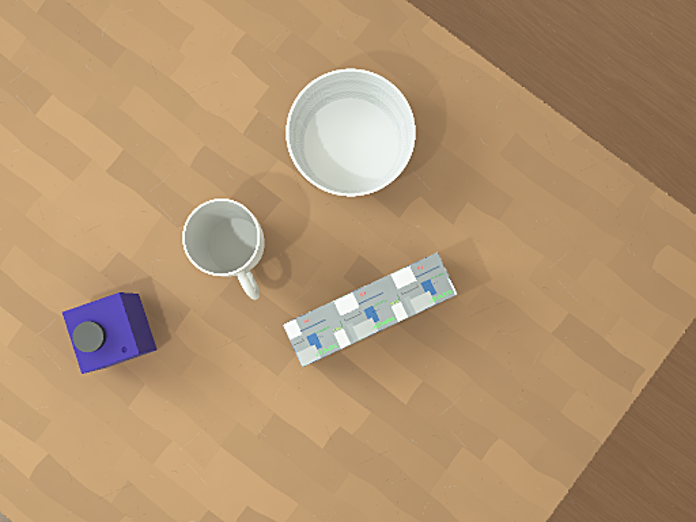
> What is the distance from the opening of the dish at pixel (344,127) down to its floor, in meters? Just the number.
0.06
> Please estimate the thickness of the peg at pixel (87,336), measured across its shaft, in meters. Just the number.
0.03
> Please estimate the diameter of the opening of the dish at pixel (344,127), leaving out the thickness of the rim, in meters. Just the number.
0.14
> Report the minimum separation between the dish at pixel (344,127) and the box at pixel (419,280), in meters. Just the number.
0.09
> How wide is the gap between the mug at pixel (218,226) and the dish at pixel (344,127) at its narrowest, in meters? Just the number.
0.07
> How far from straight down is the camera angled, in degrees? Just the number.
4
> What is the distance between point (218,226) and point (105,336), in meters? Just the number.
0.18
